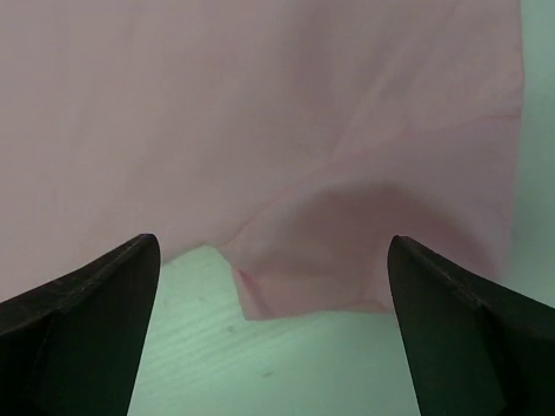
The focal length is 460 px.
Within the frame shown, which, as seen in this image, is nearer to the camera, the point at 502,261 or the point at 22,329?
the point at 22,329

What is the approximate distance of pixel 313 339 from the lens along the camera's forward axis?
267 millimetres

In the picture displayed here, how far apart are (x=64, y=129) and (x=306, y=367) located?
7.66 inches

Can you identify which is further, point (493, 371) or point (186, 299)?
point (186, 299)

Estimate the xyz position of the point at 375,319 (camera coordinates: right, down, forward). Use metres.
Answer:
(0.055, 0.062, 0.264)

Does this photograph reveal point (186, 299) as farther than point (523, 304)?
Yes

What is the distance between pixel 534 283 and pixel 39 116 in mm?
294

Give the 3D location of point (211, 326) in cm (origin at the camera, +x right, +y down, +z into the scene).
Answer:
(-3.8, 6.8, 27.1)

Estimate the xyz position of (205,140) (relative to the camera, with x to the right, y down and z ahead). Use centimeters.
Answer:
(-4.0, -3.8, 25.6)

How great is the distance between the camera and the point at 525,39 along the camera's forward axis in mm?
244

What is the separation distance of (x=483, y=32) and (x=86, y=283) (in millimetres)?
237

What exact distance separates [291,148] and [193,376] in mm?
144

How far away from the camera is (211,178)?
10.14 inches

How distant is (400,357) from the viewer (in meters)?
0.265

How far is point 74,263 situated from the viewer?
0.269 m

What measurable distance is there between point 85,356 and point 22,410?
0.022 m

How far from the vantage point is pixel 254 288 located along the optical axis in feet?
0.859

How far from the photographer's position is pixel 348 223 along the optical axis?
9.69 inches

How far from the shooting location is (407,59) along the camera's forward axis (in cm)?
24.7

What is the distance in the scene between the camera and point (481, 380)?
8.3 cm
